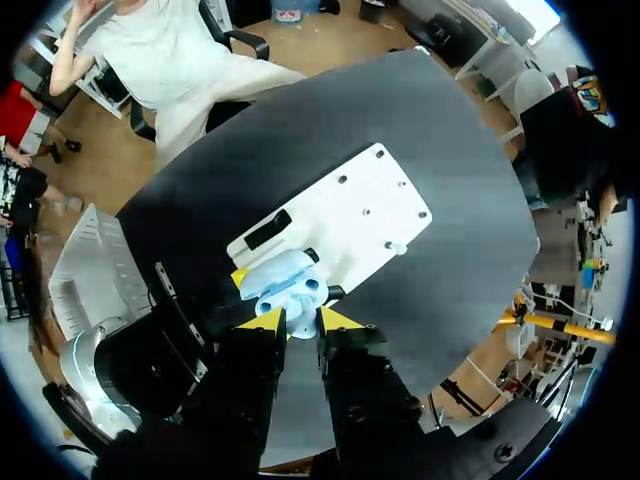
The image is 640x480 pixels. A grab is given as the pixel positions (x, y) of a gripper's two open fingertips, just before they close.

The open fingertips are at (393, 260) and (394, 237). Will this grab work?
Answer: Yes

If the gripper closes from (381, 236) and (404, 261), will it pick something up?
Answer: Yes

